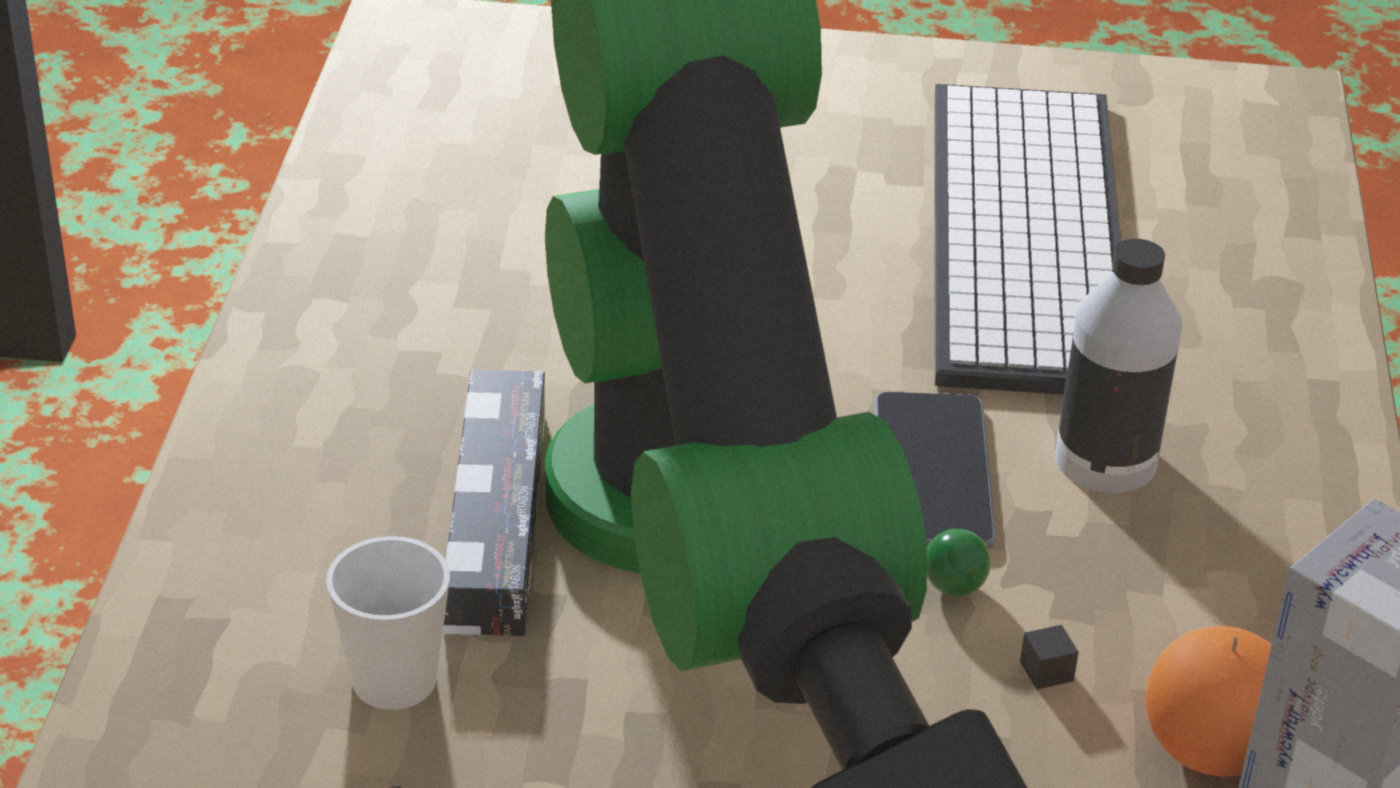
From the box at column 495, row 503, how far is the spot at column 982, row 456?
Roughly 31 cm.

Please estimate how far the spot at column 735, row 447 lies from the phone at column 944, row 458.
Roughly 40 cm.

I want the one farther from the camera, the keyboard at column 1017, row 231 or the box at column 495, row 503.
The keyboard.

In this photo, does the phone at column 944, row 458 lie less than 400 cm from the point the shot was taken from?
Yes.

What distance is the ball at column 957, row 562 from the camera at?
Roughly 152 cm.

What is the true 3D distance from the ball at column 957, row 562 to the spot at column 206, row 777?
Roughly 45 cm.

Depth reading at the spot at column 980, row 559?
Roughly 152 cm.

Out of the spot at column 1073, row 413 and the spot at column 1369, row 759, which one is the farther away?
The spot at column 1073, row 413.

